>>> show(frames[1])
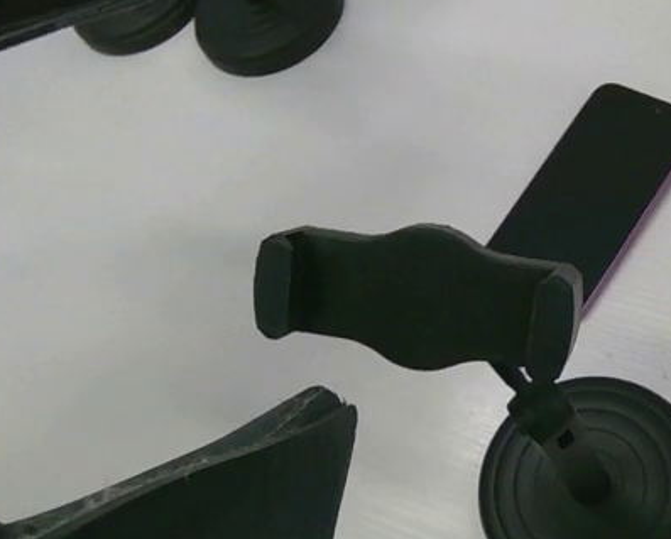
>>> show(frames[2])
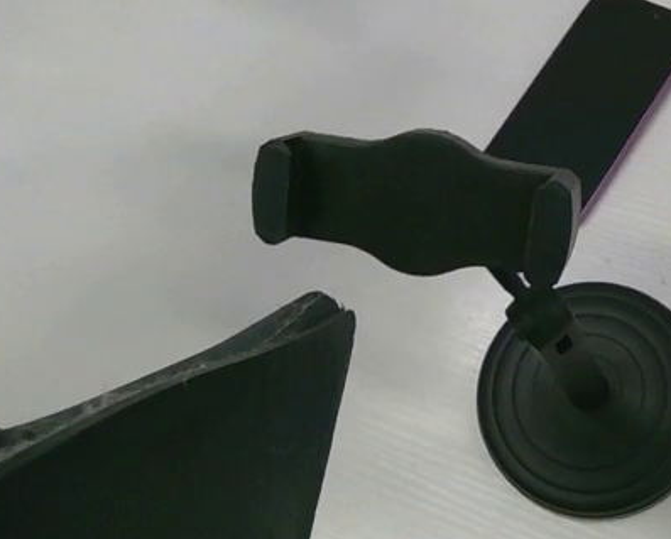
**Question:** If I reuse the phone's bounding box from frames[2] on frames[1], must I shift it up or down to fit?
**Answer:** down

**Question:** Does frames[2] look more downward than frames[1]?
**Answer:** yes

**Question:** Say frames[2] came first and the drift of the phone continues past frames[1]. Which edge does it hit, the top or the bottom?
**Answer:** the bottom

